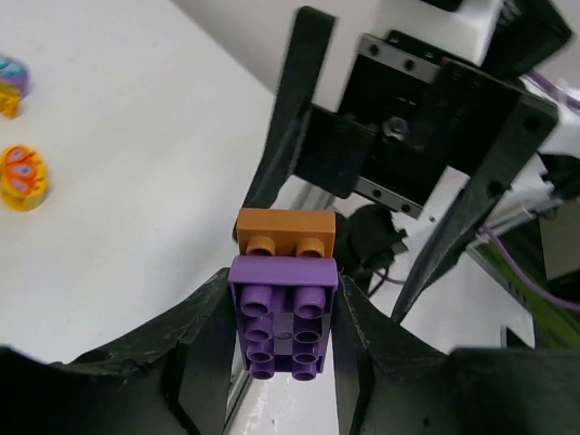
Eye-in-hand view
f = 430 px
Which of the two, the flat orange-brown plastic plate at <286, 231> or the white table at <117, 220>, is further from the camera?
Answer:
the white table
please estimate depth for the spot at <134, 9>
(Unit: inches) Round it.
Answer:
approximately 28 inches
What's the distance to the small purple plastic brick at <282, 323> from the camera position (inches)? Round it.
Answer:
approximately 5 inches
